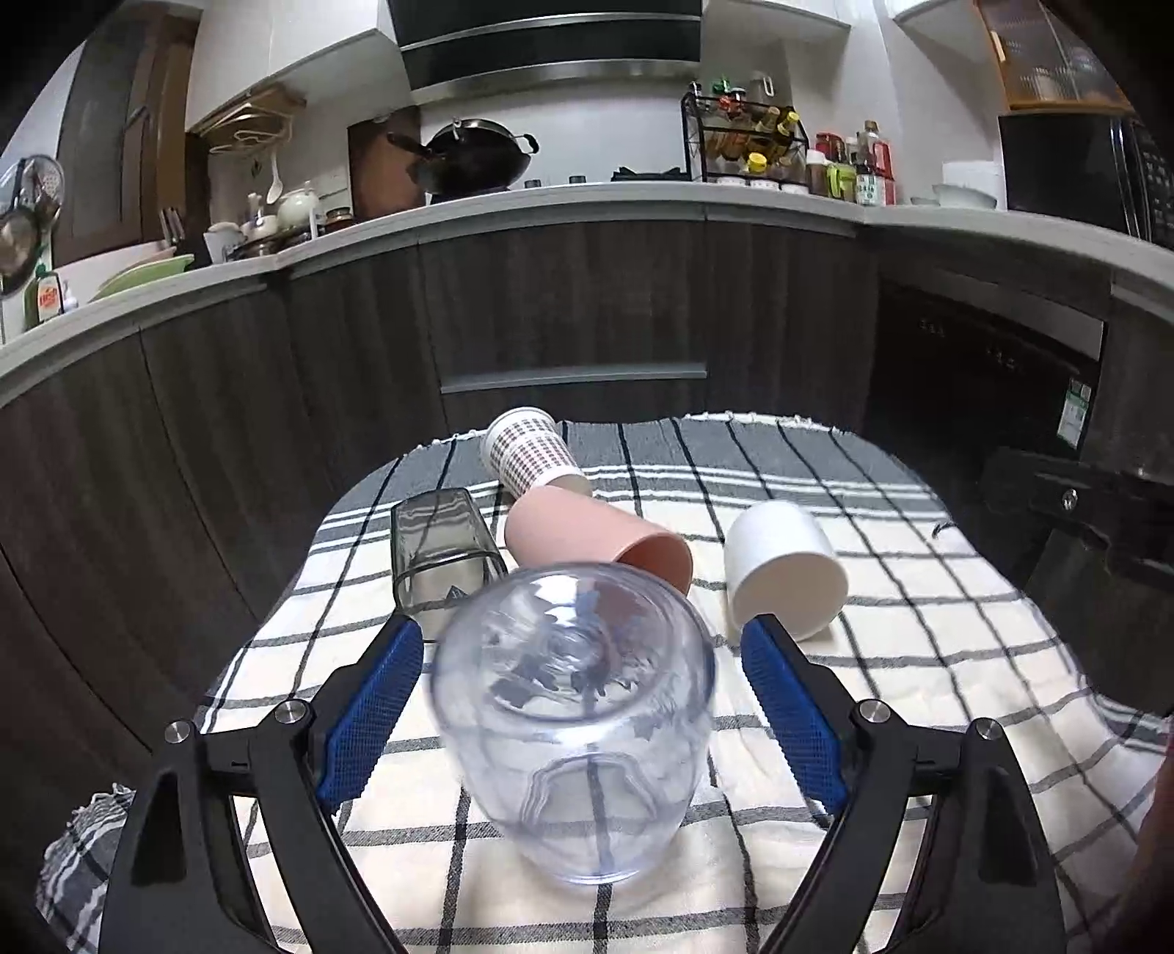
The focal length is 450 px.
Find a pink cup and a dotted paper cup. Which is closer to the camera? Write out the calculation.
Pink cup: at (595, 547), depth ≈ 21.9 cm
Dotted paper cup: at (533, 448), depth ≈ 35.4 cm
Depths: 21.9 < 35.4
Closer: pink cup
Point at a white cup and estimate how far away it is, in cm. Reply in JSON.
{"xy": [782, 577], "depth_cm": 21.4}
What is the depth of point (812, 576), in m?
0.211
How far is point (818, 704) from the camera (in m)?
0.073
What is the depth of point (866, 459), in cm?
41.6
